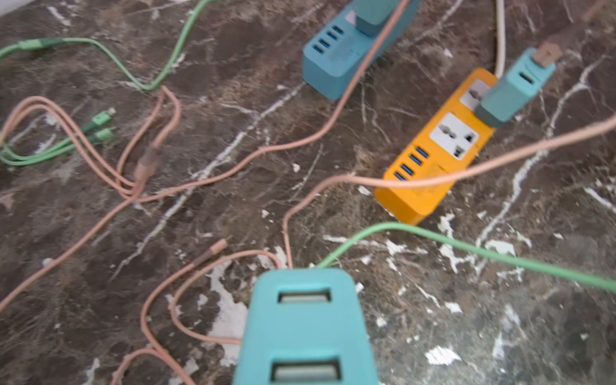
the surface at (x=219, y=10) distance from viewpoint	0.348 m.
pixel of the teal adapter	(x=306, y=358)
